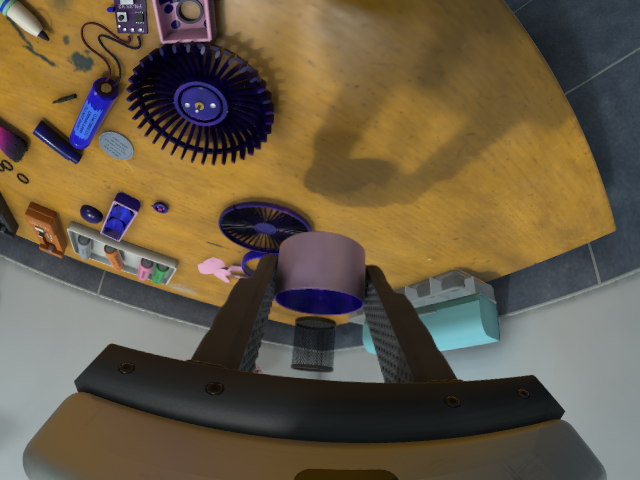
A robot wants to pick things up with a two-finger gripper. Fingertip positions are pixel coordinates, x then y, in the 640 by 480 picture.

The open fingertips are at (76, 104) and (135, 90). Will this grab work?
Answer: No

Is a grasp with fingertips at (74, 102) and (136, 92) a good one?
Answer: No

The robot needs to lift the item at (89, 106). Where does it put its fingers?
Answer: [[76, 89], [121, 120]]

